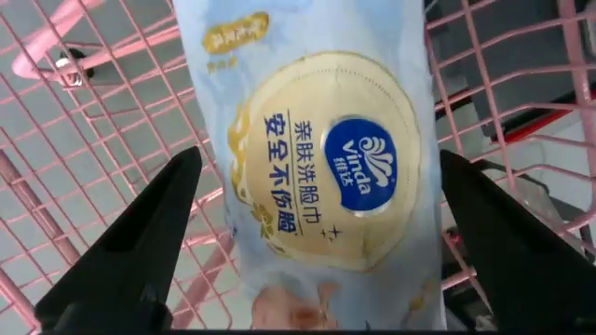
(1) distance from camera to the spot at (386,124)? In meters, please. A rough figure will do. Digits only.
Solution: 0.08
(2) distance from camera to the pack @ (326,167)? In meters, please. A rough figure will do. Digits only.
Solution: 0.09
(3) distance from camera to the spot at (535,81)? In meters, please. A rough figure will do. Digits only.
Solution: 0.28
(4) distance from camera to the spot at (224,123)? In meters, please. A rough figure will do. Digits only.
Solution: 0.09
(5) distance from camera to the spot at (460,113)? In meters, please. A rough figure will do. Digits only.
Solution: 0.31
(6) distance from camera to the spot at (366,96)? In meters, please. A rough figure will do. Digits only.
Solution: 0.08
